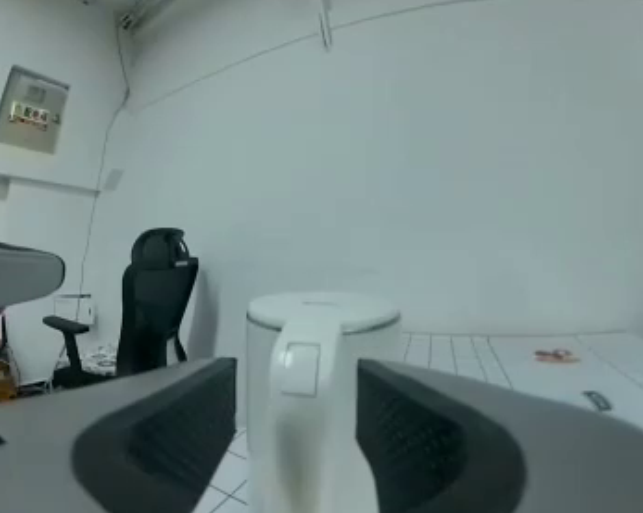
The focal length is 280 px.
Tell me how far into the scene the spot at pixel [375, 117] sits, measured from the camera. Measure in cm. Answer: Roughly 99.9 cm.
Order the spot at pixel [356, 208] and the spot at pixel [47, 358] by distance to the camera: which is closest? Answer: The spot at pixel [356, 208].
Which of the spot at pixel [252, 87] and the spot at pixel [471, 275] is the camera farther from? Answer: The spot at pixel [252, 87].
Which sits further from the lens, the spot at pixel [282, 182] or the spot at pixel [193, 334]? Answer: The spot at pixel [193, 334].
Could you work out the distance between the spot at pixel [356, 208] and the spot at pixel [282, 182]? Measure in cm. Answer: Roughly 34.7 cm.
